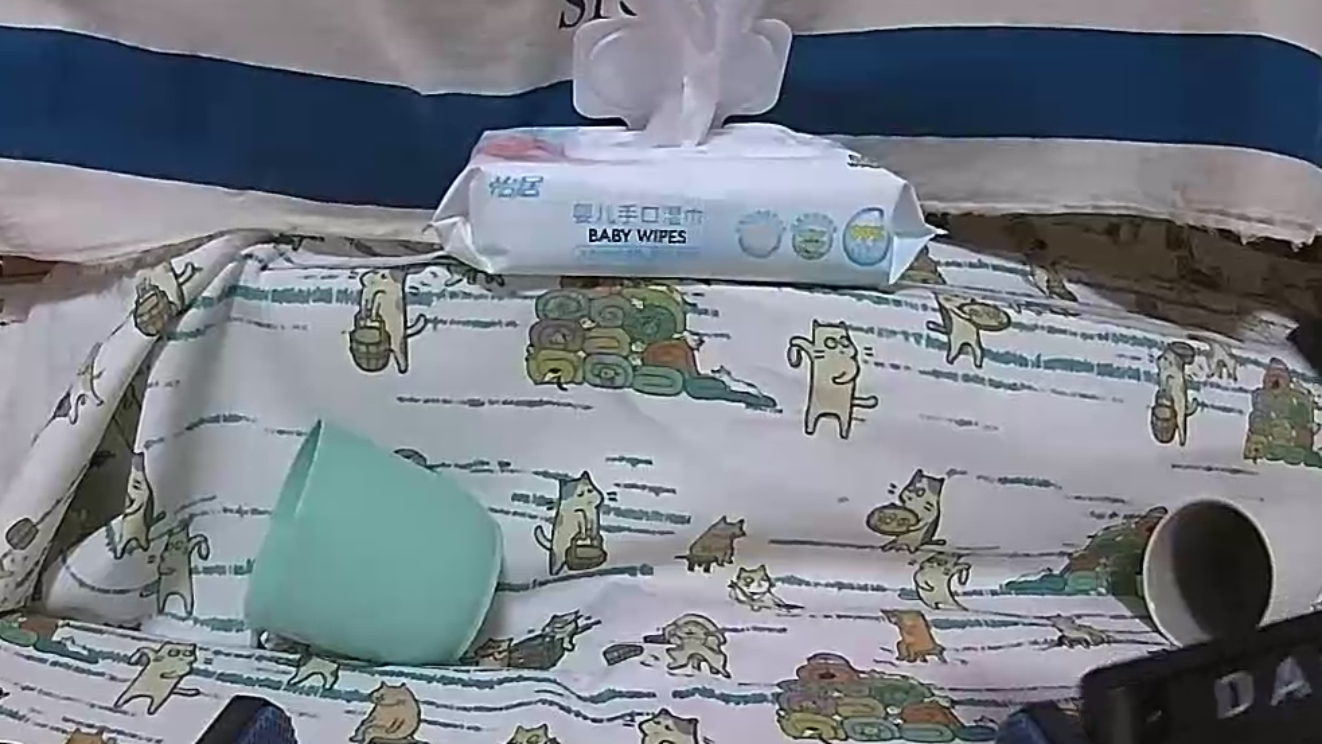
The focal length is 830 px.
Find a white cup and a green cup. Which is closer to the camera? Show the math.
White cup: at (1221, 565), depth ≈ 38.5 cm
Green cup: at (377, 560), depth ≈ 30.9 cm
Comparison: 30.9 < 38.5
Closer: green cup
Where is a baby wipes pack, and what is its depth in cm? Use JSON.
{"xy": [661, 195], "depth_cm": 32.9}
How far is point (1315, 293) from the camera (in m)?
0.523
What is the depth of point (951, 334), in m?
0.365
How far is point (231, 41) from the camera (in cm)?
30.4
